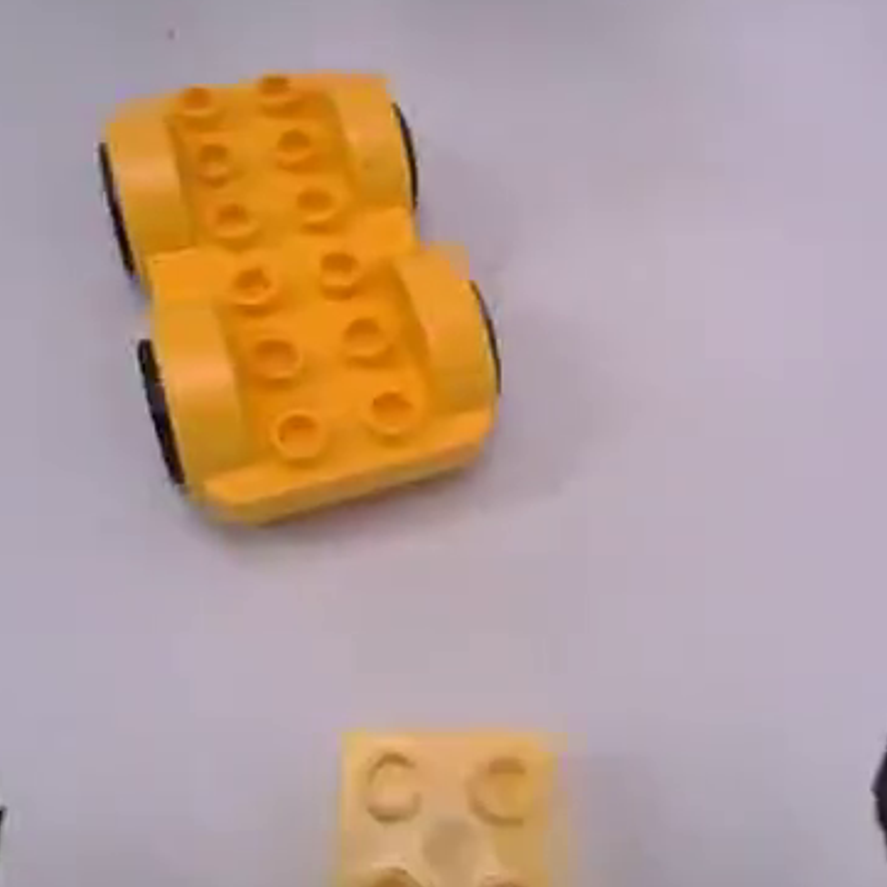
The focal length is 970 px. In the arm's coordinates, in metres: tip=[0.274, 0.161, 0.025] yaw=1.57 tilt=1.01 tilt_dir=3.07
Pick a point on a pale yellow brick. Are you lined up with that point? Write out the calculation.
Pale yellow brick: pixel (453, 858)
Spot straight below the gripper: (403, 836)
Error right in the picture ≈ 0.007 m
Error up in the picture ≈ -0.003 m
Picture right, in the arm's axes = (cos(yaw), sin(yaw)) = (cos(1.57), sin(1.57)) = (0.001, 1.000)
Picture up, in the arm's axes = (-sin(yaw), cos(yaw)) = (-1.000, 0.001)
Move = error right × picture right + error up × picture up = 0.007 × (0.001, 1.000) + (-0.003) × (-1.000, 0.001) = (0.003, 0.007) m
Target = tip + move = (0.274, 0.161) + (0.003, 0.007) = (0.277, 0.168) m
Length of the move = √(0.003² + 0.007²) = 0.008 m
Lined up (within 0.02 m)? 0.008 < 0.02, so yes
